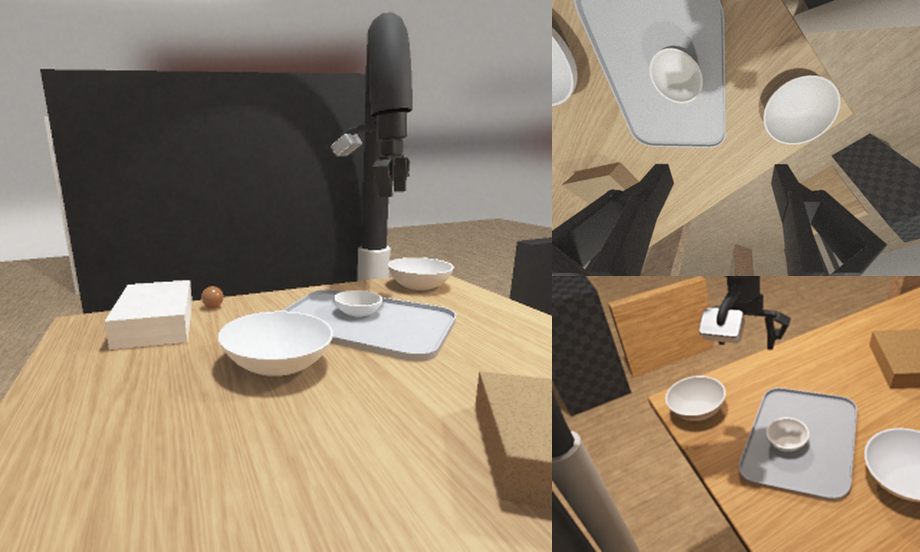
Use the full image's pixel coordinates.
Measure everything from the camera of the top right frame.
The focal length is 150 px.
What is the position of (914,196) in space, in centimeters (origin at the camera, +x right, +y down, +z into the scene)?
(104.9, 34.6, 85.5)

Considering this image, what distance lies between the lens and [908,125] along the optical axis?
3.938ft

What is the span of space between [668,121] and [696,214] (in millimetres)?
390

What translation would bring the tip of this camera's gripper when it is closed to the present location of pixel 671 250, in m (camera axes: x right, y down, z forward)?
(-0.522, 0.903, 1.088)

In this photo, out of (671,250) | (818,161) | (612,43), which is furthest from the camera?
(818,161)

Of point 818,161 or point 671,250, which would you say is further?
point 818,161

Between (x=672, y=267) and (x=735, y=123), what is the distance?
1306 mm

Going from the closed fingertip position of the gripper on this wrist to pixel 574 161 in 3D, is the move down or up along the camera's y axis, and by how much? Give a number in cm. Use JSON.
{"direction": "down", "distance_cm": 3.5}

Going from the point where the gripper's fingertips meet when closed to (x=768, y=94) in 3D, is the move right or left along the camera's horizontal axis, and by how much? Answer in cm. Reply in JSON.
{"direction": "right", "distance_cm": 7.5}

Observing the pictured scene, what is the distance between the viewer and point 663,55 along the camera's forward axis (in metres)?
0.228

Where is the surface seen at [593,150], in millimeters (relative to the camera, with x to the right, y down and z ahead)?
(-356, 32, 363)

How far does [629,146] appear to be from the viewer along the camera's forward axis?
1.172ft

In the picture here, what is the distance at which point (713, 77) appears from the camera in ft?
0.871

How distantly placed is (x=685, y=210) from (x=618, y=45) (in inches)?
19.58

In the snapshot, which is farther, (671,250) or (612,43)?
(671,250)

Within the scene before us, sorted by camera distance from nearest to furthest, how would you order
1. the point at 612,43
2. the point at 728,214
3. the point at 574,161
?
1. the point at 612,43
2. the point at 574,161
3. the point at 728,214

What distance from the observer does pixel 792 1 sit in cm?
76.5

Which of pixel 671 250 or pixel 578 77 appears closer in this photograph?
pixel 578 77

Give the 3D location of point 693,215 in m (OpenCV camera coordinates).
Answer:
(-0.159, 0.287, 0.541)

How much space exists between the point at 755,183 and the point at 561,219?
4.545 feet

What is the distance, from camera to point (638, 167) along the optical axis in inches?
15.66

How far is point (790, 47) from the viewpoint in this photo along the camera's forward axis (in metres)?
0.243

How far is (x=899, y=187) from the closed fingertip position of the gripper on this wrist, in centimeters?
135.5

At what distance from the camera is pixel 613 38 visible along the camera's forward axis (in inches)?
9.09

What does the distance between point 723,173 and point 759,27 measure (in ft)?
1.113

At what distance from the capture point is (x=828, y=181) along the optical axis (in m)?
1.390

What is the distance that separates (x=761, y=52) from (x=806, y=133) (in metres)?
0.180
